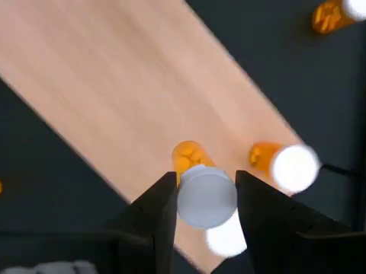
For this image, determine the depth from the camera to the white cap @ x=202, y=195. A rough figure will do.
98 millimeters
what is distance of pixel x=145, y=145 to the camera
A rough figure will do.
276 millimeters
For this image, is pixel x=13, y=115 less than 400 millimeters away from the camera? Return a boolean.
true
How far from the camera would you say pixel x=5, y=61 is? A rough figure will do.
250 millimeters
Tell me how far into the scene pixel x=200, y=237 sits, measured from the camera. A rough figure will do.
293 millimeters
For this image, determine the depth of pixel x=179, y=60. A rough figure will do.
273 millimeters
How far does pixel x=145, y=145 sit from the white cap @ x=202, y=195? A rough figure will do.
185 millimeters
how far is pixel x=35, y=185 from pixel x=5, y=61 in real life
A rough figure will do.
151 millimeters
